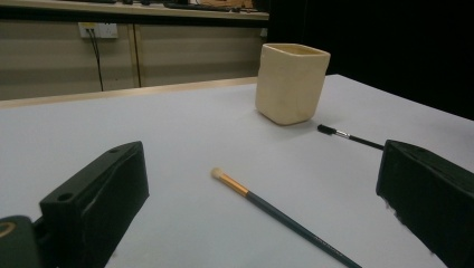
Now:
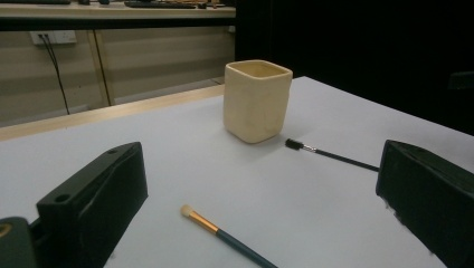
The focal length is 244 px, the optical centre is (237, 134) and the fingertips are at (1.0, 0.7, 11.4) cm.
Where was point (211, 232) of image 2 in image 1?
[241, 194]
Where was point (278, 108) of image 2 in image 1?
[313, 90]
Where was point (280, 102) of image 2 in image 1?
[315, 83]
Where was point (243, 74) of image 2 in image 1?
[280, 51]
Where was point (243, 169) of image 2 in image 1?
[273, 146]
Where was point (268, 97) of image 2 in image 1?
[305, 77]
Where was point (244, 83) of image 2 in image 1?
[281, 60]
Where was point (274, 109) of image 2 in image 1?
[309, 91]
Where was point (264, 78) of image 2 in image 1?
[302, 55]
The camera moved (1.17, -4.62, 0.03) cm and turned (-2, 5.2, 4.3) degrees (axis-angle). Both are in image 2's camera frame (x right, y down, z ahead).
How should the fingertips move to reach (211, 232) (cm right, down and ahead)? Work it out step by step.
Same point in image 1: (241, 194)
Lens distortion: small
With the camera's turn undone = (241, 194) rotated by (2, -5.2, -4.3) degrees = (223, 186)
Shift in y = 186 − 232 = -46 px
Pixels from centre = 186 − 134 = 52 px
Depth = (focal length × move down − pixels from centre × move ahead) / shift = (244 × (-4.62) − 52 × 0.03) / (-46) = (-1127.28 − 1.56) / (-46) = -1128.84 / (-46) = 24.5 cm
Right of the camera = (x − centre x) × depth / focal length = (211 − 237) × 24.5 / 244 = -2.6 cm
Down from the camera = (y − centre y) × depth / focal length = (232 − 134) × 24.5 / 244 = 9.8 cm
From the fingertips = (right, down, depth) − fingertips = (-2.6, 9.8, 24.5) − (1.0, 0.7, 11.4) = (-3.6, 9.1, 13.1) cm
Would closing now pinch that exact spot? no
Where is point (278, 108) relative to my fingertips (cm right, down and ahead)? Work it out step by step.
Same point in image 1: (313, 90)
Lens distortion: small
With the camera's turn undone = (313, 90) rotated by (2, -5.2, -4.3) degrees = (286, 78)
Shift in y = 78 − 108 = -30 px
Pixels from centre = 78 − 134 = -56 px
Depth = (focal length × move down − pixels from centre × move ahead) / shift = (244 × (-4.62) − (-56) × 0.03) / (-30) = (-1127.28 − (-1.68)) / (-30) = -1125.6 / (-30) = 37.5 cm
Right of the camera = (x − centre x) × depth / focal length = (278 − 237) × 37.5 / 244 = 6.3 cm
Down from the camera = (y − centre y) × depth / focal length = (108 − 134) × 37.5 / 244 = -4.0 cm
From the fingertips = (right, down, depth) − fingertips = (6.3, -4.0, 37.5) − (1.0, 0.7, 11.4) = (5.3, -4.7, 26.1) cm
Would closing now pinch that exact spot? no
